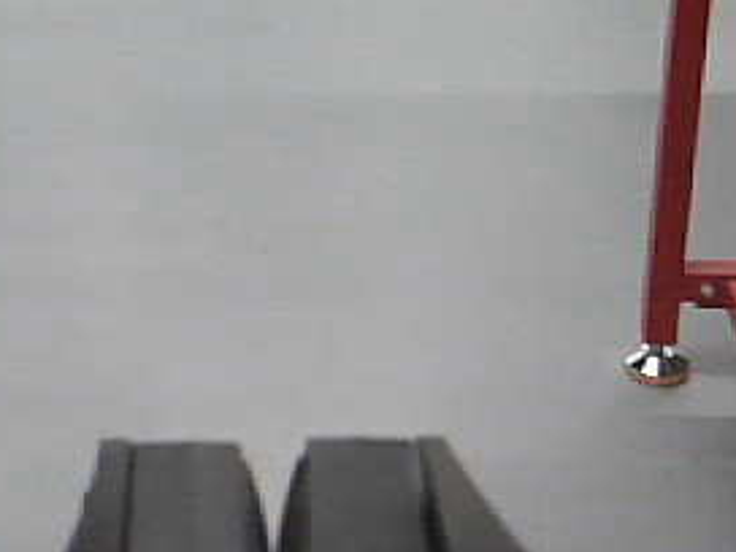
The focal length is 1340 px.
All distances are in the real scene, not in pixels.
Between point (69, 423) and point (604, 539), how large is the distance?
0.634 m

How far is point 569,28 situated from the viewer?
2728mm

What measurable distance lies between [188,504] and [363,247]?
185.5 centimetres

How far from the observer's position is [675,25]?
5.066 feet

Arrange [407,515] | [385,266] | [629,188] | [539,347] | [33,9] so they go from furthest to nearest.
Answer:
[33,9]
[629,188]
[385,266]
[539,347]
[407,515]

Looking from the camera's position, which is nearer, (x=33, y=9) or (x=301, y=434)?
(x=301, y=434)

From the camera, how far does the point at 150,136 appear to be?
2312mm

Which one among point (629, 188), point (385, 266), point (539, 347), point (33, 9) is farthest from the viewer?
point (33, 9)

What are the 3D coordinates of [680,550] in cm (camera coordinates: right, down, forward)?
(31.9, 28.1, 144.6)

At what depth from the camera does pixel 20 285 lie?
74.15 inches

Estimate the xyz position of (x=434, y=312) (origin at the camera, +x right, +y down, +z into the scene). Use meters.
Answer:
(0.087, 0.048, 1.820)

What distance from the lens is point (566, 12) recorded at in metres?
2.807

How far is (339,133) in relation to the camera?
7.546ft

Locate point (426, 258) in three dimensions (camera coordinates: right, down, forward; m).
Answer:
(0.082, -0.026, 1.943)

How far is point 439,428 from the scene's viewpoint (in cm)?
160.5

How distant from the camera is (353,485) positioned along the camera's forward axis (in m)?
0.115

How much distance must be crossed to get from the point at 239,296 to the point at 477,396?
38.2 cm

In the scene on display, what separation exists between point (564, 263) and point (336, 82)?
74.9 centimetres

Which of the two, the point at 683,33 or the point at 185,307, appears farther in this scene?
the point at 185,307

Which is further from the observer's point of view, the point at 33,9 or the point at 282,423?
the point at 33,9

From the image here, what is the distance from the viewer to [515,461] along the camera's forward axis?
155.9 centimetres

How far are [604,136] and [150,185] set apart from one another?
769mm

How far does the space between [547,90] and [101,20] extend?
100.7 cm
